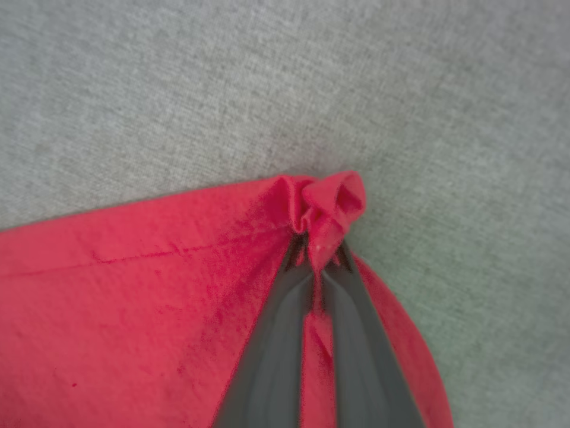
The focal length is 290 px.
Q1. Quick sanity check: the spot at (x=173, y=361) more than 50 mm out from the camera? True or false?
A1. true

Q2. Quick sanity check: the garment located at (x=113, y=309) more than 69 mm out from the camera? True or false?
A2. true

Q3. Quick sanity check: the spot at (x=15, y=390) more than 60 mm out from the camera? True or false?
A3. true

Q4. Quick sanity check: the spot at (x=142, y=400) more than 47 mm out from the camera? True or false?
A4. true

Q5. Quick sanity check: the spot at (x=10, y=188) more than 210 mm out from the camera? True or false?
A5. false

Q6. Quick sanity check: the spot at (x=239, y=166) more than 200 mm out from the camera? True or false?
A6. false

